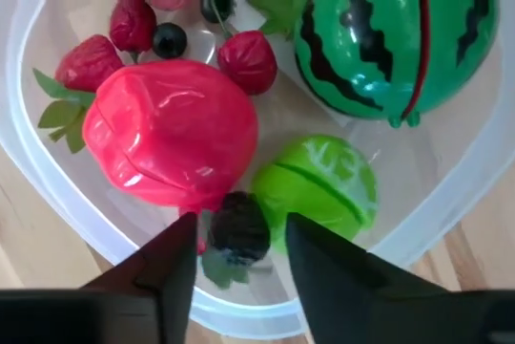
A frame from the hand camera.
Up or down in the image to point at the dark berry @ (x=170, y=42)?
Up
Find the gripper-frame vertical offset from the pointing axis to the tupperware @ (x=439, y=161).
Up 0.8 centimetres
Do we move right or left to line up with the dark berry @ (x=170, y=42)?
Left
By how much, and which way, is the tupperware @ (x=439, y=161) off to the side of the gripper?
Right 10.4 centimetres
